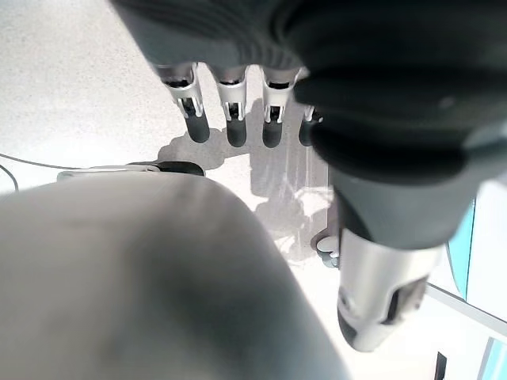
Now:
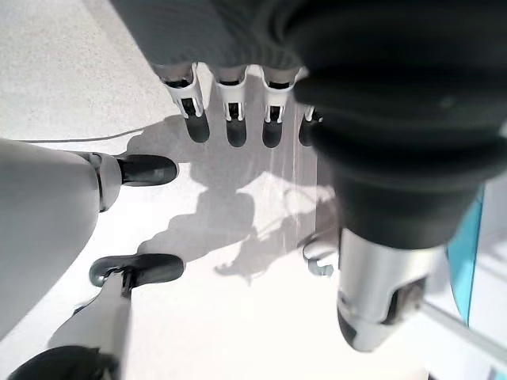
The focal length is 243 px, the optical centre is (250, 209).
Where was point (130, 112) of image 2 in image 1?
[163, 124]
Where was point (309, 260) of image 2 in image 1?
[323, 253]
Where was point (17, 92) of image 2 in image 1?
[68, 108]
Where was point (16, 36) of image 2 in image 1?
[66, 59]
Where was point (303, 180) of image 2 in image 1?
[315, 180]
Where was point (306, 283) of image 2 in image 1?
[320, 275]
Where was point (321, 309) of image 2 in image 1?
[333, 299]
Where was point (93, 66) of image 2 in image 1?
[132, 84]
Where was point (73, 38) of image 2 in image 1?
[115, 60]
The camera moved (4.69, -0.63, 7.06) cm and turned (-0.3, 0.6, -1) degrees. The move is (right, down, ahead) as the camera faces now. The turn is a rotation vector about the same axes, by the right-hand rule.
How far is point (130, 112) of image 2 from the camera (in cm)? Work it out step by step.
In image 1: (163, 124)
Lens distortion: small
With the camera's turn undone = (163, 124) rotated by (0.3, -0.6, 1) degrees = (161, 121)
Disparity in x = 161 - 130 = 31 px
Pixels from centre = 161 - 250 = -89 px
Depth = (focal length * move right - pixels from centre * move ahead) / disparity = (243 * 4.69 - (-89) * 7.06) / 31 = (1139.67 - (-628.34)) / 31 = 1768.01 / 31 = 57.0 cm
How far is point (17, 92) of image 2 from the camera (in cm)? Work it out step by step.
In image 1: (68, 108)
Lens distortion: small
With the camera's turn undone = (68, 108) rotated by (0.3, -0.6, 1) degrees = (65, 102)
Disparity in x = 65 - 17 = 48 px
Pixels from centre = 65 - 250 = -185 px
Depth = (focal length * move right - pixels from centre * move ahead) / disparity = (243 * 4.69 - (-185) * 7.06) / 48 = (1139.67 - (-1306.1)) / 48 = 2445.77 / 48 = 51.0 cm
